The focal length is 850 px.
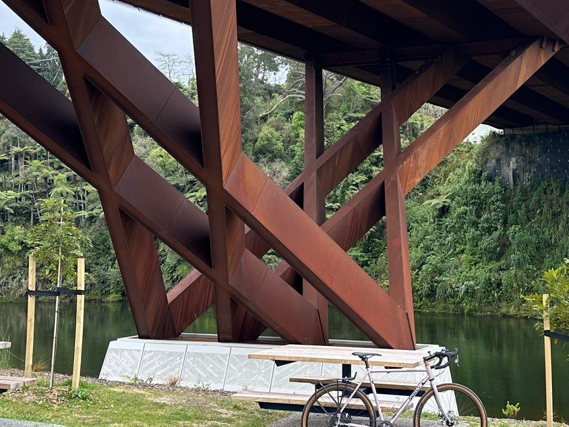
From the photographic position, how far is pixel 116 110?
862 cm

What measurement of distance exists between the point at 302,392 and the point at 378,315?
7.41ft

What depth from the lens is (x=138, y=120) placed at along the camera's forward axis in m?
7.55

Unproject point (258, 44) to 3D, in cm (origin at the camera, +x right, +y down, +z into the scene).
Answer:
(-44, -296, 1489)

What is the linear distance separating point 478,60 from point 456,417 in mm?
8088

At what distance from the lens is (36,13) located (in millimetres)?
7629

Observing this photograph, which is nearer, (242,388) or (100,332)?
(242,388)

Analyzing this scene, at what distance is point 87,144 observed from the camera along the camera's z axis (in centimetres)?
851

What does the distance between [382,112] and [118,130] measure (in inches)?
212

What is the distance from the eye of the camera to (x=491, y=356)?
62.4ft

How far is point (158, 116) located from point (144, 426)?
9.18 feet

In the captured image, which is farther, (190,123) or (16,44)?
(16,44)

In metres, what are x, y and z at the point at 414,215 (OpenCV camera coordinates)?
(5.41, 0.07, 34.99)

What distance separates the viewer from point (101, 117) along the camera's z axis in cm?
853

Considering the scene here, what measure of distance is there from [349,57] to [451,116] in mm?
2978

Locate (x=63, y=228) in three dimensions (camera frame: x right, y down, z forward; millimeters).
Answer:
(-2955, 171, 12051)

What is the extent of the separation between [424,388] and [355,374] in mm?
1628

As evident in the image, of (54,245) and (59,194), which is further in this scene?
(59,194)

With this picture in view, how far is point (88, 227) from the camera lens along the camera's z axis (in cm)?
4228

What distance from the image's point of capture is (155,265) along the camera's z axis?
453 inches

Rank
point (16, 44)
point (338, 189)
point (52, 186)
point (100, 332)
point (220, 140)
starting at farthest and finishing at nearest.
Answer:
point (16, 44), point (52, 186), point (338, 189), point (100, 332), point (220, 140)

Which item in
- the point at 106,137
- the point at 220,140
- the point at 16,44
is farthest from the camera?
the point at 16,44

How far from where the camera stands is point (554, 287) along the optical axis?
9.17m
